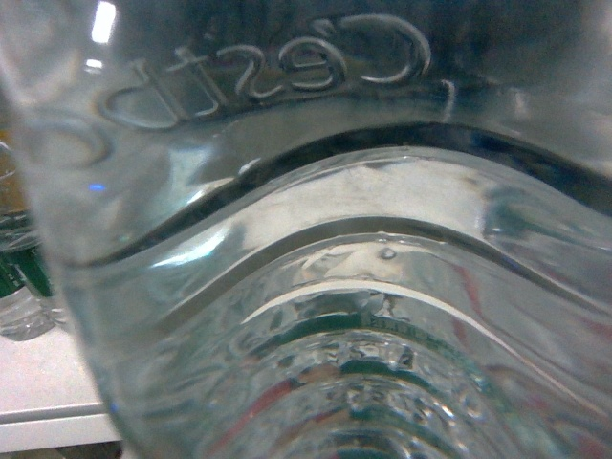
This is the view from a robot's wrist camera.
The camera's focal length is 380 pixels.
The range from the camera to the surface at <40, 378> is 35.7 centimeters.
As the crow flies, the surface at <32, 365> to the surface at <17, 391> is 2.8 centimeters.
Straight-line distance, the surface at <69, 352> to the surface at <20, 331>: 5.8 centimeters.
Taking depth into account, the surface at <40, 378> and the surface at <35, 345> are 5.0 centimeters apart.
